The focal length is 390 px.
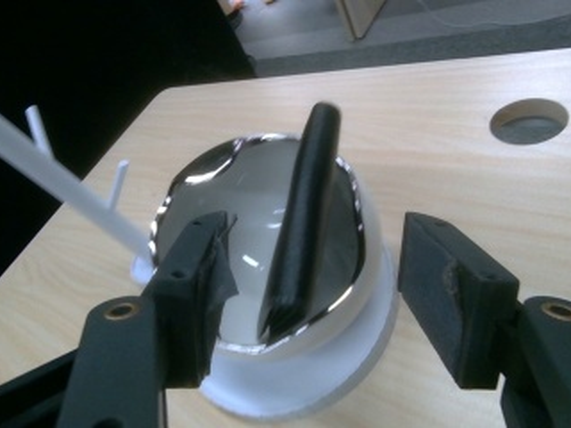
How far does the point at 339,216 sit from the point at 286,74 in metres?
1.739

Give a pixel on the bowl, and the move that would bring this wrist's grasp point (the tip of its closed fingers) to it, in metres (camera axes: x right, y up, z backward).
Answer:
[259, 222], offset (-0.024, 0.001, -0.134)

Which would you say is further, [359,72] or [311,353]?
[359,72]

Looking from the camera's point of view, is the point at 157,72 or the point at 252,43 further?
the point at 252,43

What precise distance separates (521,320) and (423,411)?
0.171 metres

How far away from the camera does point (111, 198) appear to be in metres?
0.311

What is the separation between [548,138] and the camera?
28.9 cm

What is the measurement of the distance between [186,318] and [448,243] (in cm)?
5.7

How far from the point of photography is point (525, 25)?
1.318m

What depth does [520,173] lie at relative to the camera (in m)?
0.273

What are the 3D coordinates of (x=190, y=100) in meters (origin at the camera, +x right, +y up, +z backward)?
(-0.143, 0.170, -0.578)

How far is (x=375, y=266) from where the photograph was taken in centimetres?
20.7

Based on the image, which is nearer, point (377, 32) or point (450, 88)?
point (450, 88)

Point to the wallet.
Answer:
(304, 218)

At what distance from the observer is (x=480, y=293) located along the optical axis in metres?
0.071

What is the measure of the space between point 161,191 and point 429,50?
1347mm

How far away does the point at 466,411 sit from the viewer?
203mm

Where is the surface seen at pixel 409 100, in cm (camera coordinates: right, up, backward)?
(11.7, 10.7, -36.8)

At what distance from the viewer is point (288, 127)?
1.404ft
